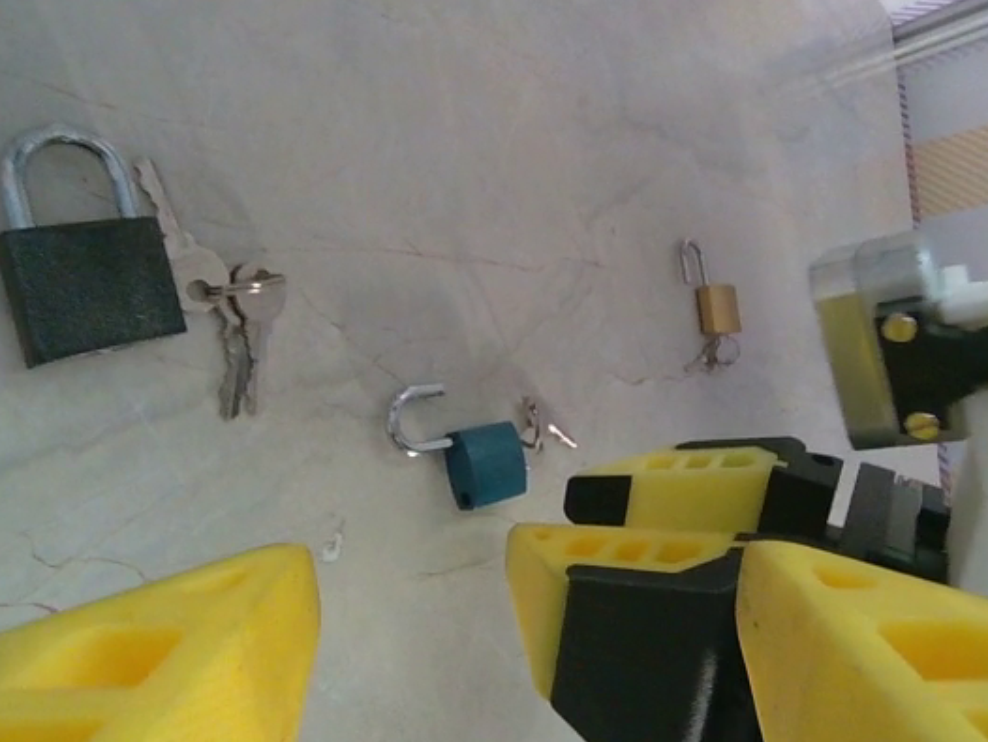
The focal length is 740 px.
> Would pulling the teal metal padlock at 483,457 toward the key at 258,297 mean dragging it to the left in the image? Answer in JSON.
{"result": "yes"}
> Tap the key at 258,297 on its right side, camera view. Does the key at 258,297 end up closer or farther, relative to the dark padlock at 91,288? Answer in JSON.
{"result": "closer"}
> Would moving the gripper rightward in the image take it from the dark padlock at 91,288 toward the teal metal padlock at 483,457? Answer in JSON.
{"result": "yes"}
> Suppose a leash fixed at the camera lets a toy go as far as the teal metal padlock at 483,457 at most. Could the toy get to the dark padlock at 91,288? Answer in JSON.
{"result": "yes"}
